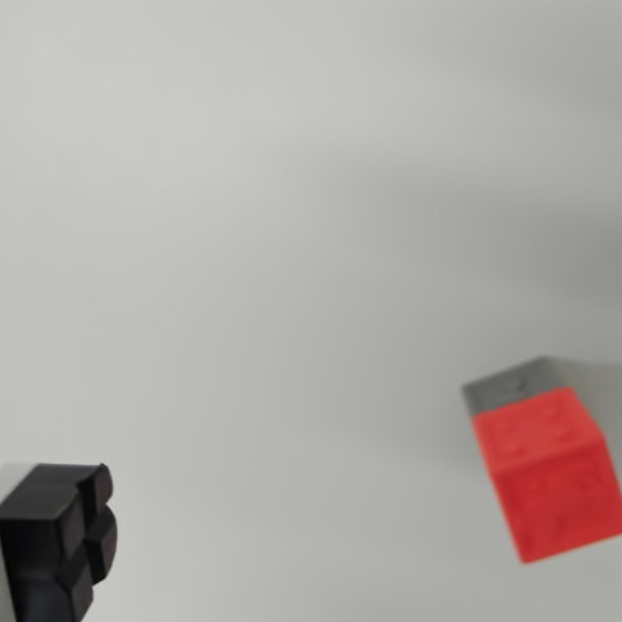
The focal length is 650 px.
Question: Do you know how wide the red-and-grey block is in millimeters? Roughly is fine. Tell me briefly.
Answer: Close to 53 millimeters.

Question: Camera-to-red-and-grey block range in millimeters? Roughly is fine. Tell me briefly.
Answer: 304 millimeters, roughly.

